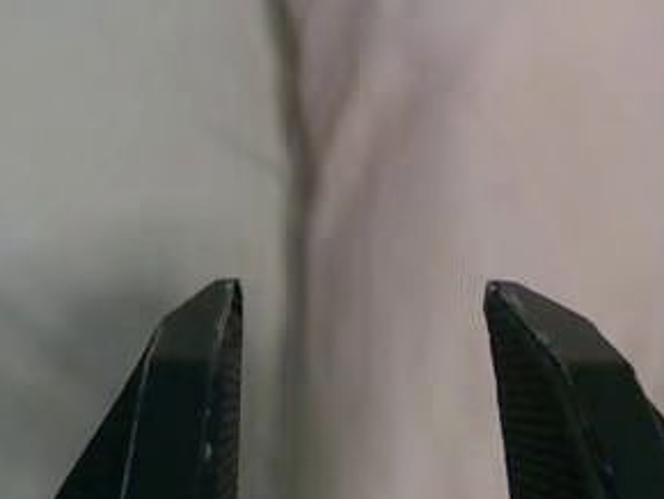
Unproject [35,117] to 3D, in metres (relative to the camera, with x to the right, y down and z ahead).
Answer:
(-0.116, -0.052, 0.355)

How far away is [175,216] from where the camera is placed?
0.349 meters

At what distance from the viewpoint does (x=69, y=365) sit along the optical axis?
0.365 metres

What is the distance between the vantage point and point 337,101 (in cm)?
28.0

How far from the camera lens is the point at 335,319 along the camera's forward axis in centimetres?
26.9

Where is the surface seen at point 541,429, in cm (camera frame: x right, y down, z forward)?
(2.1, 1.8, 9.5)

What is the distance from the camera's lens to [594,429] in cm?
8.5

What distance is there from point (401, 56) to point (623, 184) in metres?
0.069

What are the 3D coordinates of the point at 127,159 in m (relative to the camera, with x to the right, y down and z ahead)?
(-0.079, -0.035, 0.353)

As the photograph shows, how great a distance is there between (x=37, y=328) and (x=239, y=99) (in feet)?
0.395

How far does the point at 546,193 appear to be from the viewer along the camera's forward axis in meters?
0.241

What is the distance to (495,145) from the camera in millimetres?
244

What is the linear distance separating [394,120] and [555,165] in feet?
0.150

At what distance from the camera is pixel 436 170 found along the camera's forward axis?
24.8cm

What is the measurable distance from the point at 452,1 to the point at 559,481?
0.619 ft

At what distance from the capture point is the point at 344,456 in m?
0.257

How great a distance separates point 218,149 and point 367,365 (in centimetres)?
13.5
